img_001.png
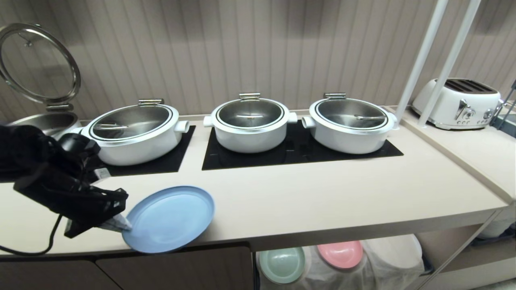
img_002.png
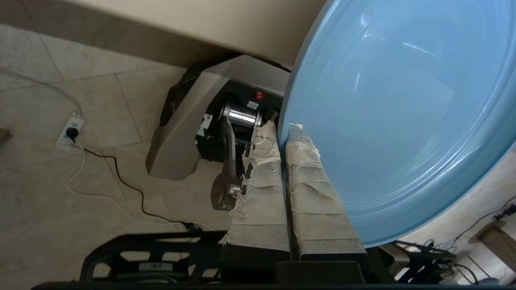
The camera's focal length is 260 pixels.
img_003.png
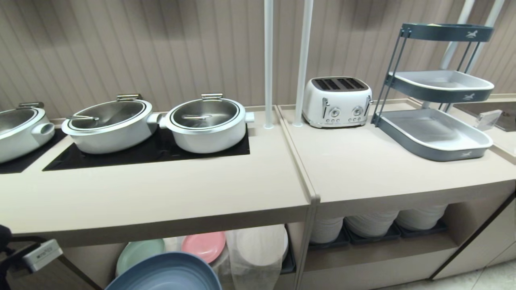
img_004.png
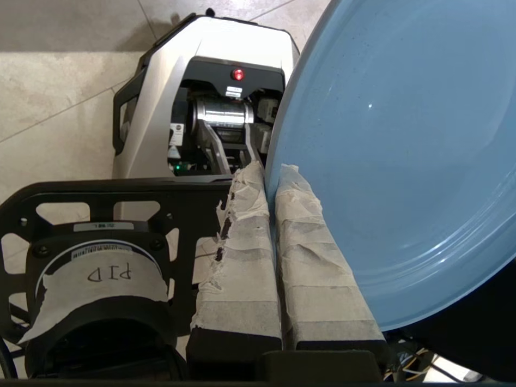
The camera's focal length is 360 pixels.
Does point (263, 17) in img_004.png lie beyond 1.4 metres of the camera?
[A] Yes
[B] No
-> [B]
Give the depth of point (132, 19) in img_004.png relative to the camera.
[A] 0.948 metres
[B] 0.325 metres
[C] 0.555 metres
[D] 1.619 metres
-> [A]
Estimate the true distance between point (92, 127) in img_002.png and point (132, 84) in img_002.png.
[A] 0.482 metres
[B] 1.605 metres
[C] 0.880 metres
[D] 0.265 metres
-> [D]
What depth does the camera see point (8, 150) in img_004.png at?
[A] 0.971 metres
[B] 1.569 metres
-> [A]
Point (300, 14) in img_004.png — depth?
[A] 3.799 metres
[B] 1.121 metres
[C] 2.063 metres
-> [B]
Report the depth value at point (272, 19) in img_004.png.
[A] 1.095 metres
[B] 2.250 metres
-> [A]
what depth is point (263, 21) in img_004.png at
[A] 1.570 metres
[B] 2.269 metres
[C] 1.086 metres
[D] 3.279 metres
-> [C]
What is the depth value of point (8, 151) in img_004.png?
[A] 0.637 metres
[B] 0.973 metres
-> [B]
